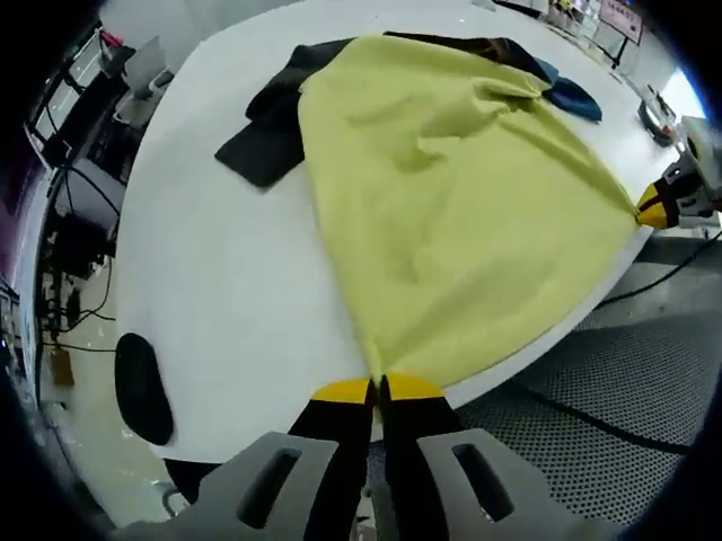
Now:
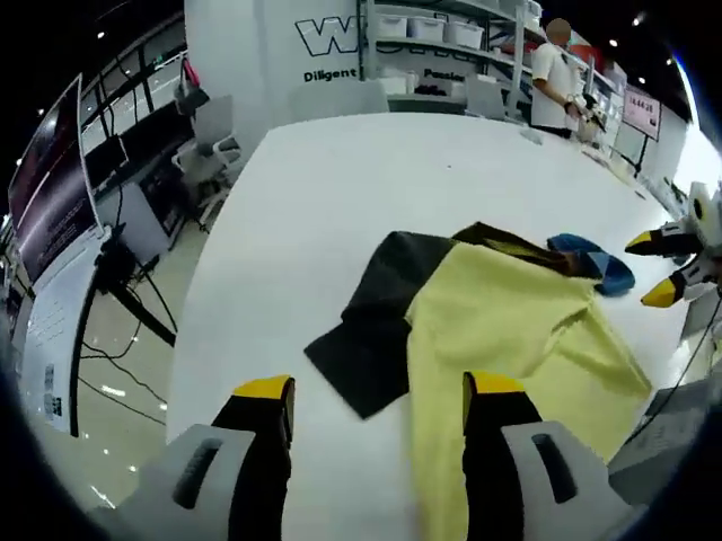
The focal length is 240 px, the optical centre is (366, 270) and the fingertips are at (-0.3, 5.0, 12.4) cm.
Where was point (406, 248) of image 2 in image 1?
[310, 52]
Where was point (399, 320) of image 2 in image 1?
[294, 93]
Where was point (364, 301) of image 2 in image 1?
[261, 92]
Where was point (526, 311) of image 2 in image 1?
[442, 81]
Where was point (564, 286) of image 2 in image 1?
[493, 69]
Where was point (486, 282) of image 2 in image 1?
[393, 60]
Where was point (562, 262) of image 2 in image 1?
[489, 50]
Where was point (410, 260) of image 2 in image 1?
[312, 58]
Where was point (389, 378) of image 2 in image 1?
[289, 150]
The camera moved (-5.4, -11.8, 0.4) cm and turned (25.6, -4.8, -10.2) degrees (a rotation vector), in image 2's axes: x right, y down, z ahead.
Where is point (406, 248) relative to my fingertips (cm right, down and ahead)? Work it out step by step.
Match in image 1: (310, 52)
Lens distortion: too large to triangulate
Estimated depth ~ 25.1 cm
Right of the camera = (x - centre x) * depth / focal length = (406 - 366) * 25.1 / 240 = 4.2 cm
Down from the camera = (y - centre y) * depth / focal length = (248 - 270) * 25.1 / 240 = -2.3 cm
From the fingertips = (right, down, depth) - fingertips = (4.2, -2.3, 25.1) - (-0.3, 5.0, 12.4) = (4.5, -7.3, 12.7) cm
Between the fingers? no
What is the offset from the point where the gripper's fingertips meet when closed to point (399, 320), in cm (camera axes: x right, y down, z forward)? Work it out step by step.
Match in image 1: (294, 93)
Lens distortion: too large to triangulate
Estimated depth ~ 21.5 cm
Right of the camera ~ 3.1 cm
Down from the camera ~ 4.6 cm
From the fingertips = (right, down, depth) - fingertips = (3.1, 4.6, 21.5) - (-0.3, 5.0, 12.4) = (3.4, -0.4, 9.1) cm
Between the fingers? no
